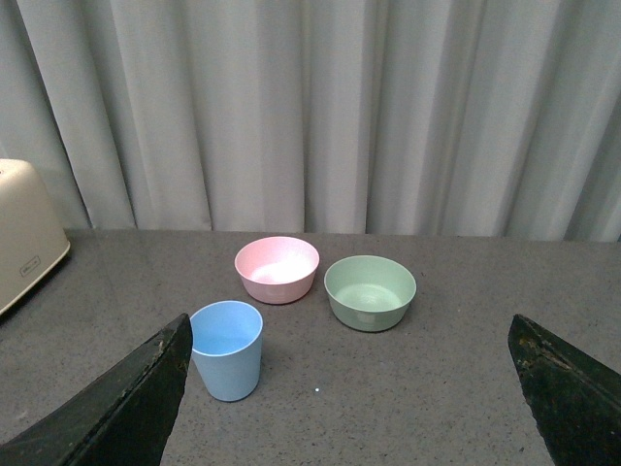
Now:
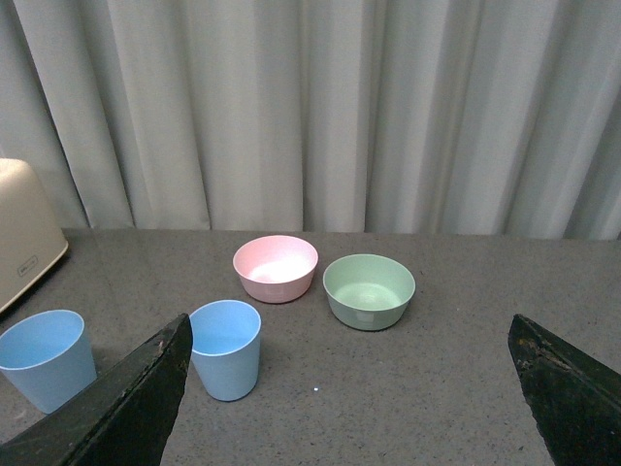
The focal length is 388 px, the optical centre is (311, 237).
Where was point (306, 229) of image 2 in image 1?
[307, 230]
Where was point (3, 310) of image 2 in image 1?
[6, 309]
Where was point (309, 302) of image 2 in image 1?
[310, 303]
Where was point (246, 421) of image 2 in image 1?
[248, 422]
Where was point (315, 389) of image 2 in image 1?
[317, 390]
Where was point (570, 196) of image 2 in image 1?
[570, 198]
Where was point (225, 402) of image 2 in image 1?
[227, 402]
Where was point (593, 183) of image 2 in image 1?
[594, 184]
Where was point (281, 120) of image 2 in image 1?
[283, 122]
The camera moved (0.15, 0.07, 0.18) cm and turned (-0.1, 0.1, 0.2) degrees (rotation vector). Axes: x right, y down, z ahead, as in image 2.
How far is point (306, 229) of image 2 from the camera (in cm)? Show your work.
Same point in image 1: (307, 230)
Lens distortion: small
Without the rotation = (307, 230) rotated by (0.1, -0.1, -0.2) degrees = (306, 229)
Disparity in x = 306 - 306 = 0 px, too small to triangulate
Depth ~ 74.0 cm
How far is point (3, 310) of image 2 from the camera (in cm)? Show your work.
Same point in image 1: (6, 309)
Lens distortion: small
Without the rotation = (6, 309) rotated by (0.1, -0.1, -0.2) degrees = (5, 309)
Disparity in x = 5 - 3 = 2 px, too small to triangulate
Depth ~ 50.5 cm
